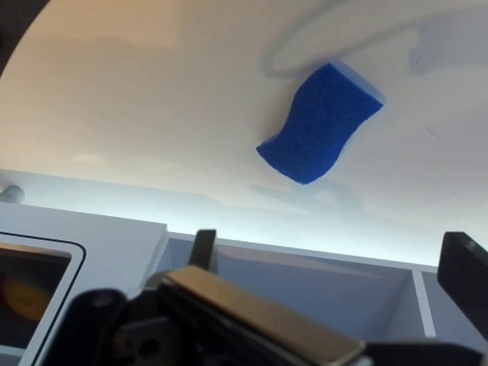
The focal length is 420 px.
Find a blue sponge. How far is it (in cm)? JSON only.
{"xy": [321, 124], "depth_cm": 39.2}
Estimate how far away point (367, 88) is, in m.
0.37
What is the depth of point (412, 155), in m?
0.41
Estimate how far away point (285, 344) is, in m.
0.08
